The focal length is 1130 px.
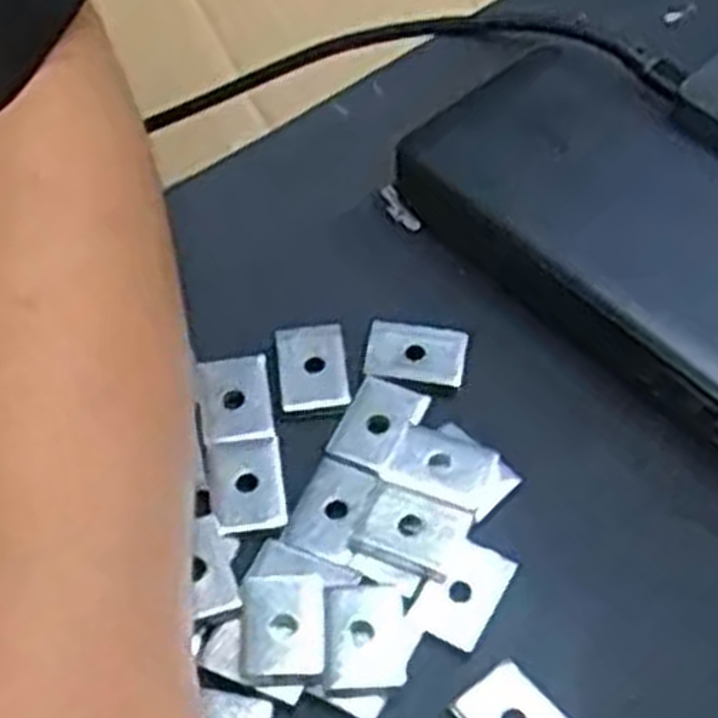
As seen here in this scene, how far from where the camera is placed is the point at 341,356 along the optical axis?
12.98 inches

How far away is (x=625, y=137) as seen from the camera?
1.148 feet

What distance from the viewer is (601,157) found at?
1.132 ft

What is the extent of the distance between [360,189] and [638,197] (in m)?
0.091

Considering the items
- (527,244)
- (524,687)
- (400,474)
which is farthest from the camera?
(527,244)

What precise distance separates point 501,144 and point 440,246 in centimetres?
3.6

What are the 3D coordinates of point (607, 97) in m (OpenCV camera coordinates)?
(0.078, -0.081, 0.364)

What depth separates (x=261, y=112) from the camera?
561mm

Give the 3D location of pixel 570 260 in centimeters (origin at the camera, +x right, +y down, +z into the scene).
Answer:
(6.0, -2.8, 32.2)

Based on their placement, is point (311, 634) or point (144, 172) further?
point (144, 172)

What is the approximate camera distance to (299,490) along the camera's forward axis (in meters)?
0.308

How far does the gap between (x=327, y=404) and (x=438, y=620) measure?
0.072 m

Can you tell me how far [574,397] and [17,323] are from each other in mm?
153

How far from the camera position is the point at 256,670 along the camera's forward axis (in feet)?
0.891

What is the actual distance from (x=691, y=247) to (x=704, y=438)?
0.057m

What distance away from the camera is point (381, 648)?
0.893ft

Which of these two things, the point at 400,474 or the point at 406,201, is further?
the point at 406,201

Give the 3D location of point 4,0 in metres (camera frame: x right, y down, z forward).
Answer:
(-0.078, -0.079, 0.268)

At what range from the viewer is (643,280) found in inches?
12.47

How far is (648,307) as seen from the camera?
0.313m

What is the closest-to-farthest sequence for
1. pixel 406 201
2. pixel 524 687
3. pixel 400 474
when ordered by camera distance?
pixel 524 687, pixel 400 474, pixel 406 201

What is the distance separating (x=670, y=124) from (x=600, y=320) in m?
0.074

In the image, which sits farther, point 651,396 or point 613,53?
point 613,53
